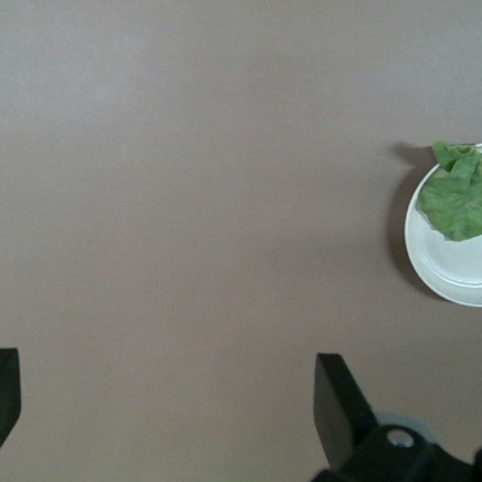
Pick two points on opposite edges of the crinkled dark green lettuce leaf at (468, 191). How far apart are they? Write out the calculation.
Actual size ≈ 10.9 cm
Edges: (454, 239), (480, 151)
Apparent size = √((480 − 454)² + (239 − 151)²) = 92 px
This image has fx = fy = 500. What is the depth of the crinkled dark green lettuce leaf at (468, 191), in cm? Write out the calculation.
Distance from the camera = focal length × actual size / apparent size = 500 × 10.9 / 92 = 59.2 cm
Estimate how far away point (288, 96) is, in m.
0.596
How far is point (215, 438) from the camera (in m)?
0.665
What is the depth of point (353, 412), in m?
0.116
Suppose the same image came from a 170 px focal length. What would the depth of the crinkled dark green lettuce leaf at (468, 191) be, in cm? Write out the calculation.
Distance from the camera = focal length × actual size / apparent size = 170 × 10.9 / 92 = 20.1 cm
